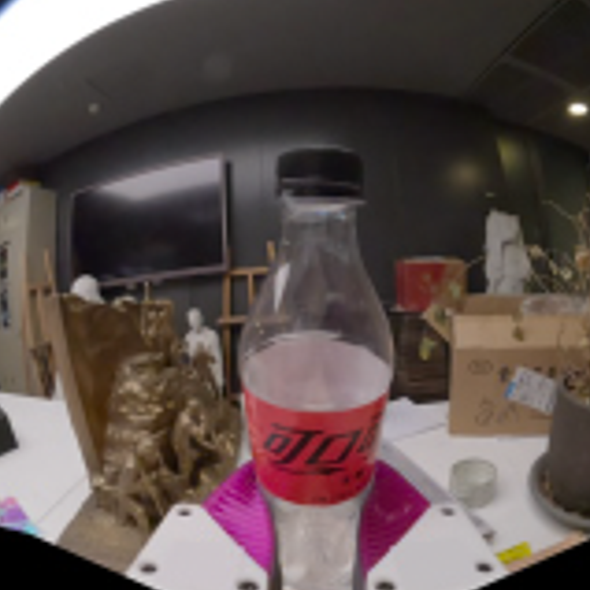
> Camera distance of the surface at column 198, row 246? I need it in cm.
226.1
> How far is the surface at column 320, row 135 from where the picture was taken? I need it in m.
2.269
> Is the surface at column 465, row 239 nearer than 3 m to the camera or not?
yes
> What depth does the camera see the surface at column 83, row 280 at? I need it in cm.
211.6
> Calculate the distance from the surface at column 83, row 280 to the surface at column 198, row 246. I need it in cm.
97.4
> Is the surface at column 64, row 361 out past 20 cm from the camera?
yes
